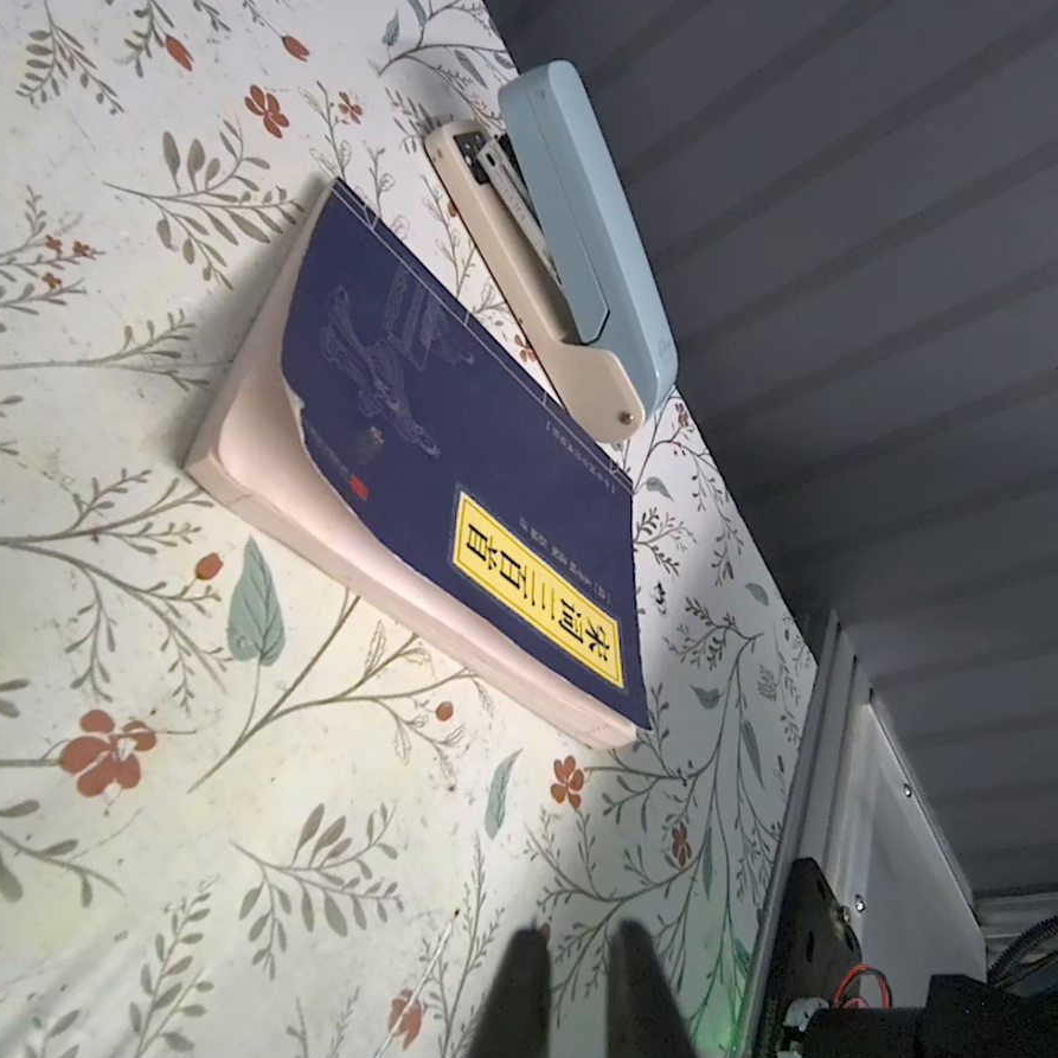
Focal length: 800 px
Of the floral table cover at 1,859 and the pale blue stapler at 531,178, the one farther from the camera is the pale blue stapler.
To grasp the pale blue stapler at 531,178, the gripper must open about 6 centimetres.
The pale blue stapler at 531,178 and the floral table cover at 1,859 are 28 centimetres apart.
